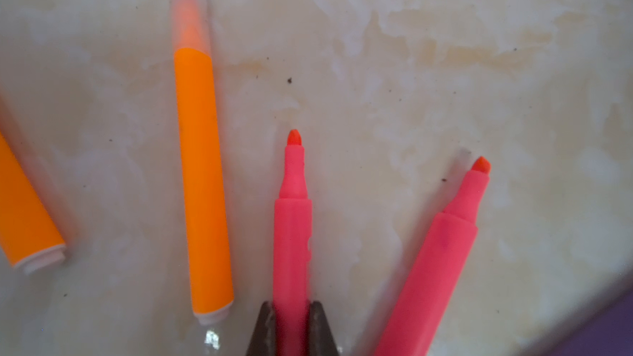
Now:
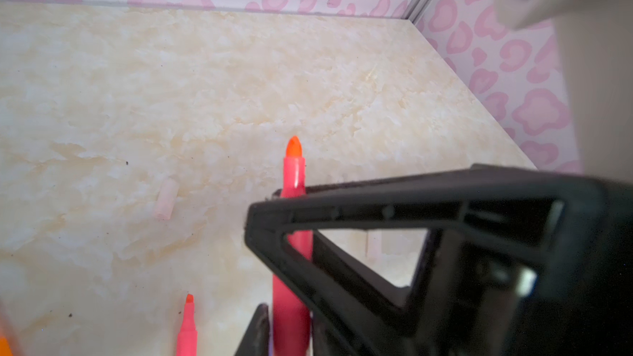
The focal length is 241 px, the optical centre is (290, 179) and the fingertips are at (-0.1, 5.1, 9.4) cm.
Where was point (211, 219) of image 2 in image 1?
[561, 39]
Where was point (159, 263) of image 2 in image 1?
[439, 72]
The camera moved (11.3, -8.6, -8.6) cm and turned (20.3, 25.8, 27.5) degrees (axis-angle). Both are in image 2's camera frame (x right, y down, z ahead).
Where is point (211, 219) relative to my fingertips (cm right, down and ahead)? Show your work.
Same point in image 1: (561, 39)
Lens distortion: small
Corrected for the turn = (561, 39) rotated by (-20.3, -25.8, -27.5) degrees = (332, 106)
Shift in x = 332 - 211 = 121 px
Pixels from centre = 332 - 290 = 42 px
Depth = (focal length * move right - pixels from centre * move ahead) / shift = (241 * 11.3 - 42 * (-8.6)) / 121 = (2723.3 - (-361.2)) / 121 = 3084.5 / 121 = 25.5 cm
Right of the camera: about -8.3 cm
Down from the camera: about 4.0 cm
Offset = (right, down, depth) - fingertips = (-8.3, 4.0, 25.5) - (-0.1, 5.1, 9.4) = (-8.2, -1.1, 16.1) cm
Is that point where the fingertips would close? no
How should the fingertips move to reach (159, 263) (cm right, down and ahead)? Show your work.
Same point in image 1: (439, 72)
Lens distortion: small
Corrected for the turn = (439, 72) rotated by (-20.3, -25.8, -27.5) degrees = (277, 147)
Shift in x = 277 - 159 = 118 px
Pixels from centre = 277 - 290 = -13 px
Depth = (focal length * move right - pixels from centre * move ahead) / shift = (241 * 11.3 - (-13) * (-8.6)) / 118 = (2723.3 - 111.8) / 118 = 2611.5 / 118 = 22.1 cm
Right of the camera: about -11.9 cm
Down from the camera: about 7.2 cm
Offset = (right, down, depth) - fingertips = (-11.9, 7.2, 22.1) - (-0.1, 5.1, 9.4) = (-11.8, 2.1, 12.7) cm
Is that point where the fingertips would close? no
